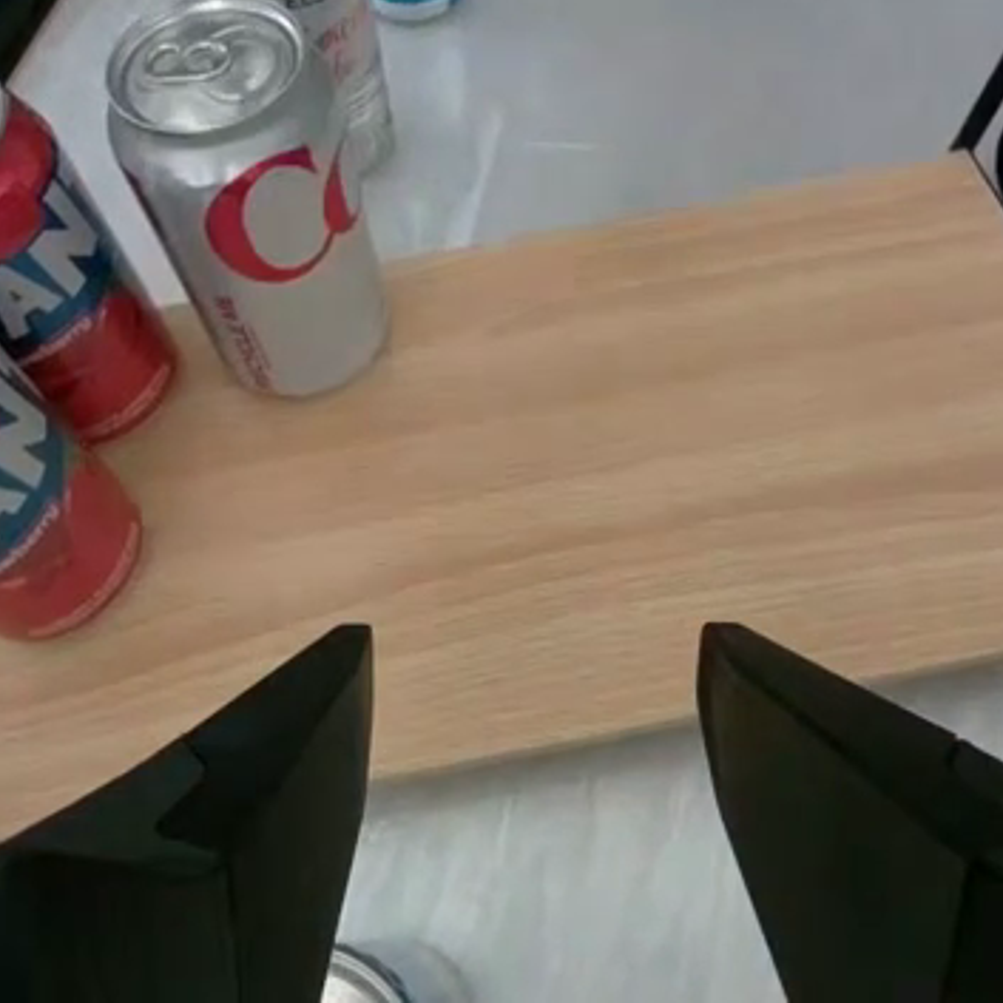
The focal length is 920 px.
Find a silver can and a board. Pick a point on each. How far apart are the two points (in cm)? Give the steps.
Silver can: pixel (251, 211), depth ≈ 25.1 cm
Board: pixel (669, 407), depth ≈ 32.0 cm
Gap across the image ≈ 13.9 cm
Depth gap = 32.0 - 25.1 = 6.9 cm
Straight-line distance = √(gap across the image² + depth gap²) = √(13.9² + 6.9²) = 15.5 cm
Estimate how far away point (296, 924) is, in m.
0.073
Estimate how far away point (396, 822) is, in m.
0.314
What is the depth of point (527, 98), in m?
0.457
